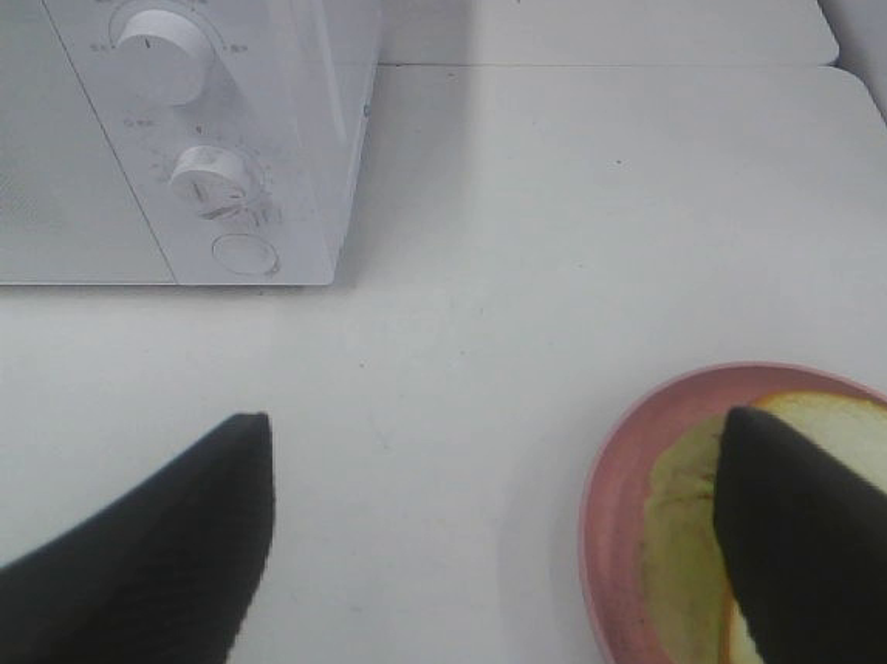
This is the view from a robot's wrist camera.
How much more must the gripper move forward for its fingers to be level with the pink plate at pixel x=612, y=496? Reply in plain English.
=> Measured along the approach axis, the fingertips are short of the pink plate at pixel x=612, y=496 by 8.4 inches.
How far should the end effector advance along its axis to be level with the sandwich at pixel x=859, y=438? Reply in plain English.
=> Only counting the approach direction, the sandwich at pixel x=859, y=438 is forward of the fingertip plane by 8.1 inches.
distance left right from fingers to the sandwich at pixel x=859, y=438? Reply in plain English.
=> The left/right displacement of the sandwich at pixel x=859, y=438 relative to the tool tip is 6.9 inches right.
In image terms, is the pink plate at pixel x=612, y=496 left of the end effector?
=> No
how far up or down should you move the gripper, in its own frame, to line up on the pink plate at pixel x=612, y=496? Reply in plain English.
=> Looking through the wrist camera, the vertical separation between the gripper's forward line and the pink plate at pixel x=612, y=496 is 6.6 inches down.
